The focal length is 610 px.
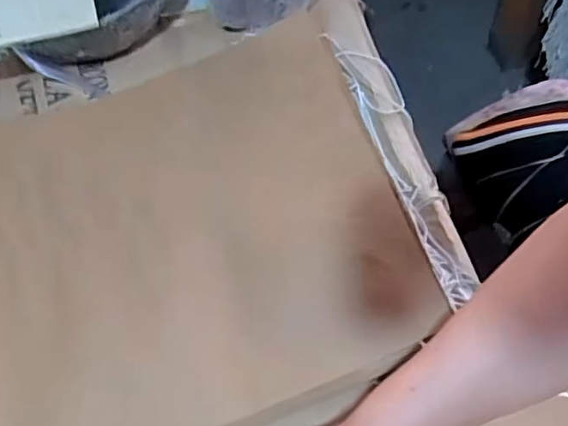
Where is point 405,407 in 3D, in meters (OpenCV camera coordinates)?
(0.073, 0.117, 0.346)

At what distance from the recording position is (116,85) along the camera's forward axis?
2.314 ft

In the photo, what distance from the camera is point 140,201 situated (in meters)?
0.58

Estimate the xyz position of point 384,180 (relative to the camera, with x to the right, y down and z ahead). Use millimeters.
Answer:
(88, -26, 513)

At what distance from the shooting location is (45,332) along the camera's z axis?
0.49 metres

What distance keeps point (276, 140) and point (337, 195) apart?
93mm

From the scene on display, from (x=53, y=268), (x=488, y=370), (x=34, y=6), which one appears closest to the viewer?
(x=488, y=370)

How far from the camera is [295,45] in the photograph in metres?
0.60

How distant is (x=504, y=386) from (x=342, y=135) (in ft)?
0.94

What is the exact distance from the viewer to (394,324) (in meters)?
0.45

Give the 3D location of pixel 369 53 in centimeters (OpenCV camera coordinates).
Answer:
(10.3, -18.4, 72.0)

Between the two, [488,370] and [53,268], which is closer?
[488,370]

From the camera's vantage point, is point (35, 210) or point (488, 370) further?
point (35, 210)

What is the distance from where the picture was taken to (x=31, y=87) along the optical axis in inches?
27.85

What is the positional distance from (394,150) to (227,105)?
0.17 metres

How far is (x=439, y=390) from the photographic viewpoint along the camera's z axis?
34.0 centimetres

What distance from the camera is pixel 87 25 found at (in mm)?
656

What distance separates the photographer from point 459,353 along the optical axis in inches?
13.52

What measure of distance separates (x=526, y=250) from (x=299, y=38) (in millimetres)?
354

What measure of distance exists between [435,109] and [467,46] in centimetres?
18.6

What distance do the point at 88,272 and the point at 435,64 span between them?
134.6 centimetres

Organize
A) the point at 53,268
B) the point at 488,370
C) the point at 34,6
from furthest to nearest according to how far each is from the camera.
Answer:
1. the point at 34,6
2. the point at 53,268
3. the point at 488,370
